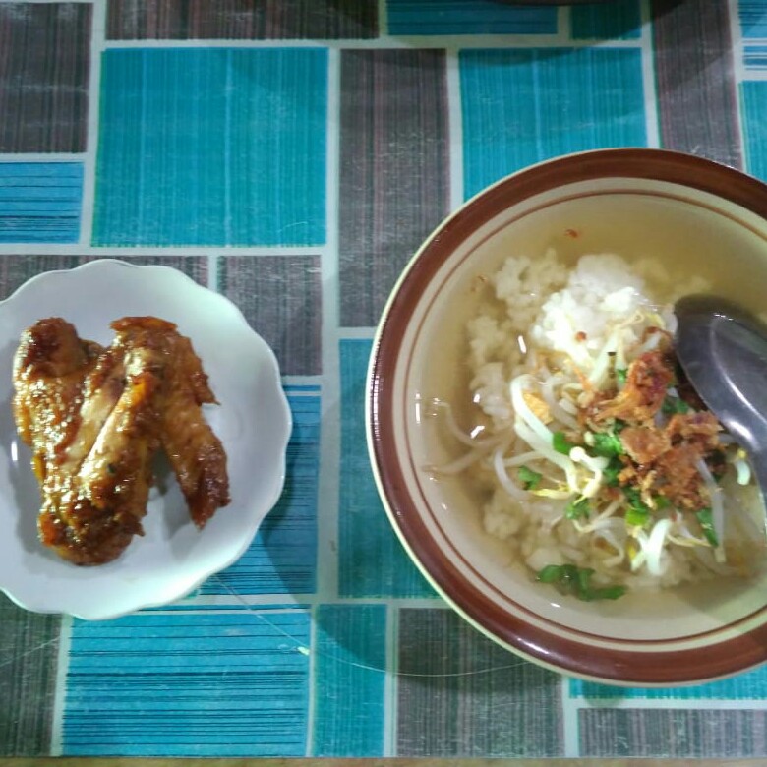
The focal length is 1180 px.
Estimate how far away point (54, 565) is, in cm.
41.5
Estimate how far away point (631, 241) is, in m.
0.423
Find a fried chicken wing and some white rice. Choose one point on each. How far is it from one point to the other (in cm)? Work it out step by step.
Fried chicken wing: pixel (113, 431), depth ≈ 40.2 cm
White rice: pixel (503, 356), depth ≈ 42.6 cm
Difference in the image plane ≈ 13.8 cm
Depth difference = 42.6 - 40.2 = 2.4 cm
Distance = √(difference in the image plane² + depth difference²) = √(13.8² + 2.4²) = 14.0 cm
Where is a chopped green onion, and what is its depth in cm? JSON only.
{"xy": [577, 582], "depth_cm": 40.8}
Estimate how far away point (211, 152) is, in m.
0.449
